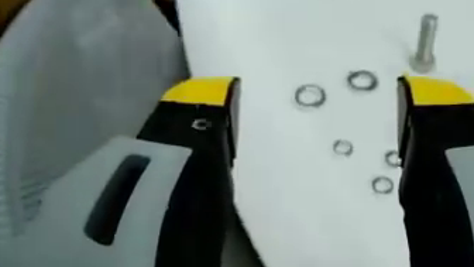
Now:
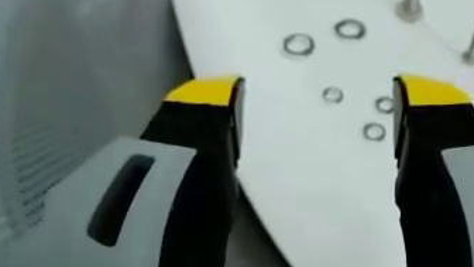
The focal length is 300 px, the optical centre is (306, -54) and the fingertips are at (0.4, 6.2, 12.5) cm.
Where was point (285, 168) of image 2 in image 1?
[292, 217]
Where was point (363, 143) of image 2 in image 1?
[371, 195]
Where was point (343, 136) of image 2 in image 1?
[351, 187]
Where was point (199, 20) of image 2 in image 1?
[211, 65]
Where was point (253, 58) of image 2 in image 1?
[264, 107]
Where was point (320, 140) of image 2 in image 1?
[329, 191]
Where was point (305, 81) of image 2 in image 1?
[315, 133]
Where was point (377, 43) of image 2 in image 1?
[388, 94]
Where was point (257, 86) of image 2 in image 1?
[267, 133]
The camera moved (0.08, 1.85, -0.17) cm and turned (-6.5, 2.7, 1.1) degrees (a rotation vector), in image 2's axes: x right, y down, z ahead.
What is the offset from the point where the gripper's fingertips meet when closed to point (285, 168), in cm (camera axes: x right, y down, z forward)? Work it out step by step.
Same point in image 1: (292, 217)
Lens distortion: too large to triangulate
Depth ≈ 17.6 cm
Right of the camera ≈ -1.5 cm
Down from the camera ≈ 16.3 cm
Offset = (right, down, depth) − fingertips = (-1.5, 16.3, 17.6) − (0.4, 6.2, 12.5) = (-1.9, 10.1, 5.1) cm
Is that point where the fingertips would close? no
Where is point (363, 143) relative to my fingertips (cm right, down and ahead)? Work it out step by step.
Same point in image 1: (371, 195)
Lens distortion: too large to triangulate
Depth ≈ 19.3 cm
Right of the camera ≈ 4.4 cm
Down from the camera ≈ 15.2 cm
Offset = (right, down, depth) − fingertips = (4.4, 15.2, 19.3) − (0.4, 6.2, 12.5) = (4.0, 9.0, 6.8) cm
Is that point where the fingertips would close? no
